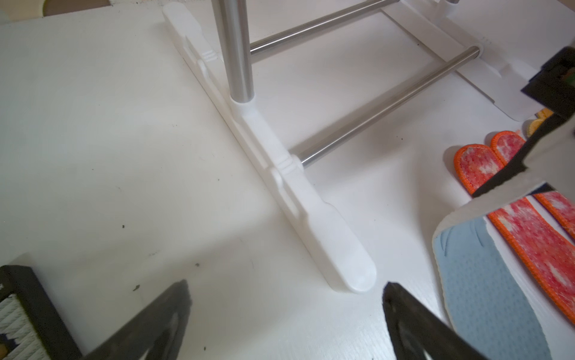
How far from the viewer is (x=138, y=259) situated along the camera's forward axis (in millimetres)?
183

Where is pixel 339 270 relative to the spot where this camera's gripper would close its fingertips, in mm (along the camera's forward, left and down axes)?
(60, -40, 15)

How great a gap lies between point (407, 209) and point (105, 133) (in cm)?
35.3

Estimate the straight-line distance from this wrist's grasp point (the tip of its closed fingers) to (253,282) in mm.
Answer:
102

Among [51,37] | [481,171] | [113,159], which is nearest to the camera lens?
[113,159]

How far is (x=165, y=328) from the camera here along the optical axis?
7.8 cm

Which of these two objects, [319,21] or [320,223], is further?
[319,21]

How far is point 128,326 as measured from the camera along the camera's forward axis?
6.7 centimetres

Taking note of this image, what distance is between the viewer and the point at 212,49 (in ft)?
0.782

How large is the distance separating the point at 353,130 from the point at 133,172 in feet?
0.860

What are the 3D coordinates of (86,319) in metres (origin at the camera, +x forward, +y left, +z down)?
(0.162, 0.162, 0.107)

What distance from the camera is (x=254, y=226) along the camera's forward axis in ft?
0.667

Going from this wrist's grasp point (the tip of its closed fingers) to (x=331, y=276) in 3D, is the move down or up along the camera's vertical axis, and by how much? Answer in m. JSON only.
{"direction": "down", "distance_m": 0.027}

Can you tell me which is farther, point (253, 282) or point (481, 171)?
point (481, 171)

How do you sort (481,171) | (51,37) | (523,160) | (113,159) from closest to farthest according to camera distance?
(523,160) → (113,159) → (481,171) → (51,37)

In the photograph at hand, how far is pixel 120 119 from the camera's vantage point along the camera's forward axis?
0.238 meters

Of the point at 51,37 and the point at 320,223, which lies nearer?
the point at 320,223

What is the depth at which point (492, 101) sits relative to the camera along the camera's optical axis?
31.3 cm

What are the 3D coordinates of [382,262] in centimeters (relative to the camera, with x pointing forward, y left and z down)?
(20.2, -9.6, 7.9)

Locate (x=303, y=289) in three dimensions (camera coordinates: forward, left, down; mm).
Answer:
(186, -15, 96)

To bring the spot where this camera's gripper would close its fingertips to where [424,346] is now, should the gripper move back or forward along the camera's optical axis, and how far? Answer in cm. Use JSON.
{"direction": "back", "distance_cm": 2.7}

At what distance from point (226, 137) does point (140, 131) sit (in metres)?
0.100

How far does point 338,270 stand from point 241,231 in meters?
0.098

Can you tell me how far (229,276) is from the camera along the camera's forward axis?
184 mm

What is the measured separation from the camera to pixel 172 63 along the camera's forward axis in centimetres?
28.0

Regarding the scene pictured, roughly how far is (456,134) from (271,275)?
30.3 cm

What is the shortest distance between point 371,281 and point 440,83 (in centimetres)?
32.5
